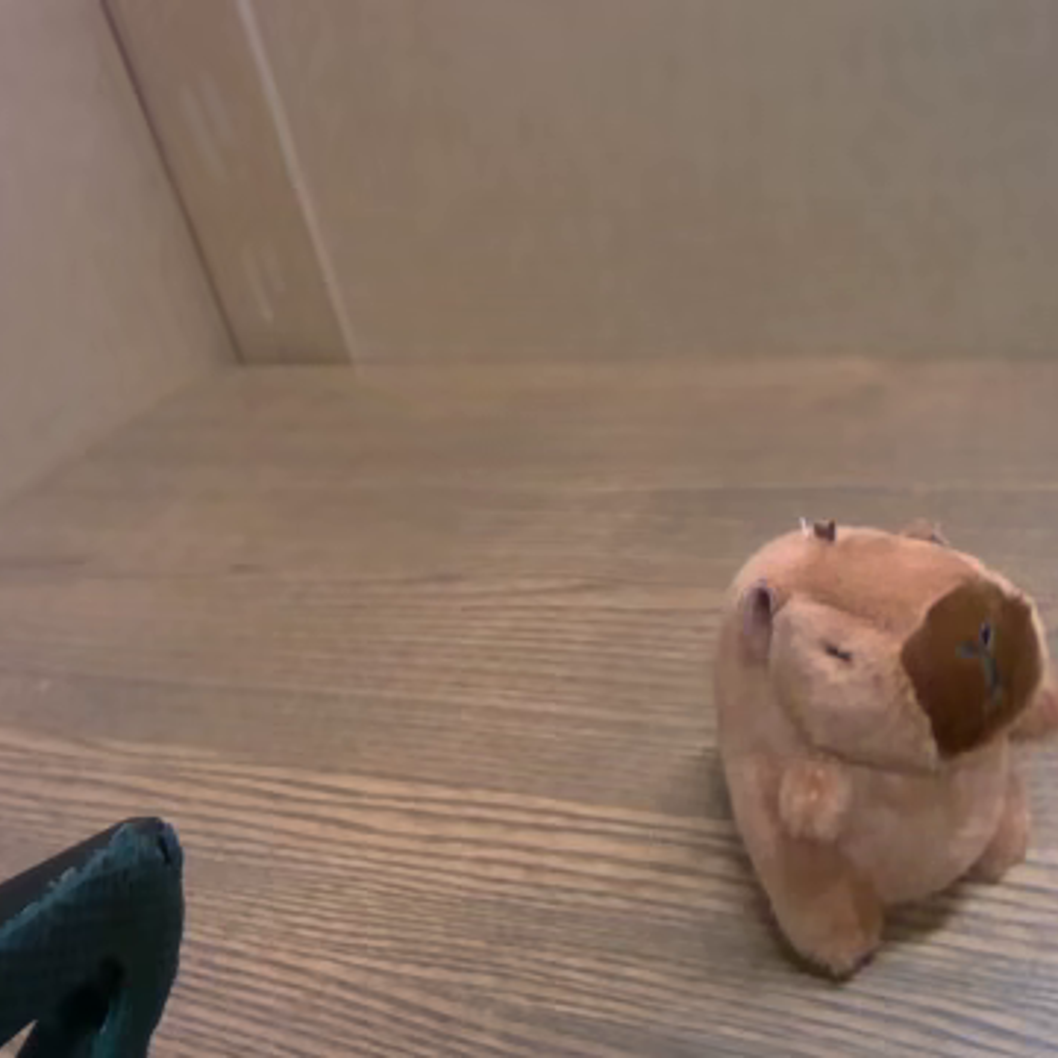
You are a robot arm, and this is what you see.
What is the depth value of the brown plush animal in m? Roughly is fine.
~0.21 metres
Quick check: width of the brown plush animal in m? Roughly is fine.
~0.09 metres
